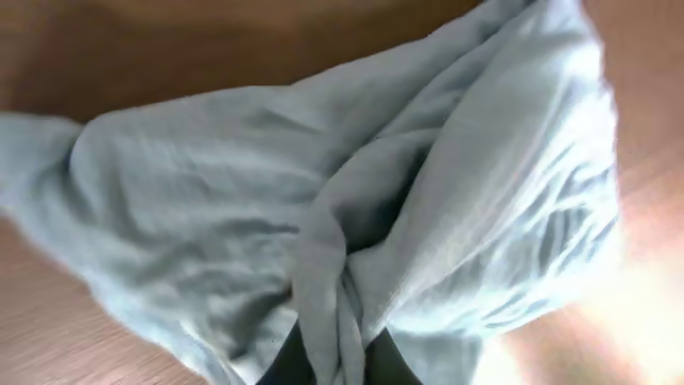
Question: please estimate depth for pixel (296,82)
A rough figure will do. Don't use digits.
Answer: six inches

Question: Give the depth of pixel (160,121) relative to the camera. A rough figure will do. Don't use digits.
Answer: four inches

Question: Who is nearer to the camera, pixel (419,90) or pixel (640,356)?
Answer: pixel (419,90)

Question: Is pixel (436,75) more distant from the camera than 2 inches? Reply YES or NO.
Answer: YES

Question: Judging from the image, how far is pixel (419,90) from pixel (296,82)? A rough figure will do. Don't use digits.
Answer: two inches

